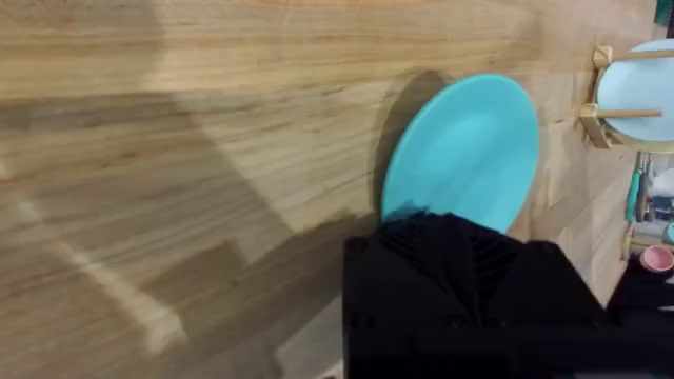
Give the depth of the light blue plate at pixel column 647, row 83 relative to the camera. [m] Approx. 0.419 m.
